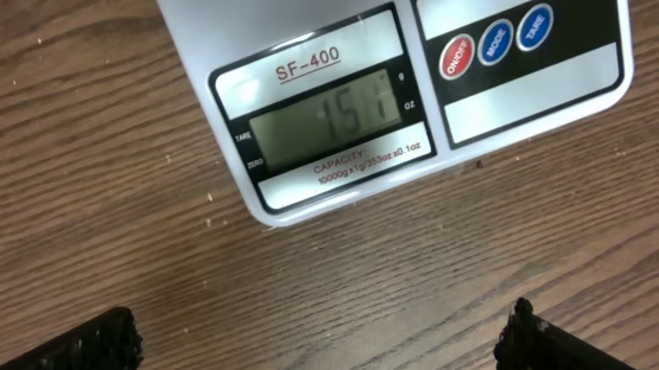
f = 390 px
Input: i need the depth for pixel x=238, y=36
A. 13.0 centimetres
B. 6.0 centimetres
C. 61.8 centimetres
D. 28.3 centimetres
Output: A
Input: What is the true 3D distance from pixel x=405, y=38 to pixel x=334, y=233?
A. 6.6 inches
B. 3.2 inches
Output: B
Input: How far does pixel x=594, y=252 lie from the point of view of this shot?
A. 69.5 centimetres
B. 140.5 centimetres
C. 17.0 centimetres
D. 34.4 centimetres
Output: C
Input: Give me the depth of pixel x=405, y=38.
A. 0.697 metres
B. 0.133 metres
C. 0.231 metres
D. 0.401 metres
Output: B
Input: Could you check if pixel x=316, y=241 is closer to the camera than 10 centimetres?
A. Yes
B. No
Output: B
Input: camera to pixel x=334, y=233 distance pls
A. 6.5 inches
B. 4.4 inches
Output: A
